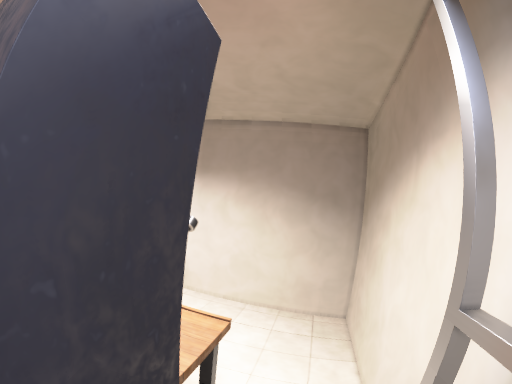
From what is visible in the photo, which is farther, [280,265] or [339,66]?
[280,265]

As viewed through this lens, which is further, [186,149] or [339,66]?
[339,66]

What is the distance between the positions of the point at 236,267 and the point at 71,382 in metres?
3.241

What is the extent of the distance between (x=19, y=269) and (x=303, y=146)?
3.299m

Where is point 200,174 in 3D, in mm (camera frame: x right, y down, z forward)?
(-800, -252, 3573)

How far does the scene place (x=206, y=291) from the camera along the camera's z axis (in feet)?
11.109

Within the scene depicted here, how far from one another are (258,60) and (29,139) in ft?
6.852

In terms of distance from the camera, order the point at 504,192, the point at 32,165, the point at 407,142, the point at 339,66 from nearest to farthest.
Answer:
the point at 32,165 → the point at 504,192 → the point at 407,142 → the point at 339,66

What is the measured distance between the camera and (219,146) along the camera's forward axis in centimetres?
354.5

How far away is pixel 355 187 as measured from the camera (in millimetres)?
3058

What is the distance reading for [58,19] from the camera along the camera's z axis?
0.144 meters

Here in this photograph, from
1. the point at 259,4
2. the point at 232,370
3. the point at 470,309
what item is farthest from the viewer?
the point at 232,370

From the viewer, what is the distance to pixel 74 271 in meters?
0.212

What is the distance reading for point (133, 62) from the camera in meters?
0.263

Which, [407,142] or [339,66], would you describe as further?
[339,66]

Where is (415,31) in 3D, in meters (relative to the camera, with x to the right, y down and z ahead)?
(1.030, -1.036, 1.168)

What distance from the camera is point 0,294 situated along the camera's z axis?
122mm

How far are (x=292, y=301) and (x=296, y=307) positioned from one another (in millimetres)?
102

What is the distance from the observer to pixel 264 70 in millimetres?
2092

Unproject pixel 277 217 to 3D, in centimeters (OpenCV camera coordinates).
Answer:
(27.9, 33.1, 325.7)

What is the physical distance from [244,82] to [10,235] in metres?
2.504

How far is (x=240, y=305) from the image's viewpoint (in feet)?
10.316

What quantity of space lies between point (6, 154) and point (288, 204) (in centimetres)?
317.6
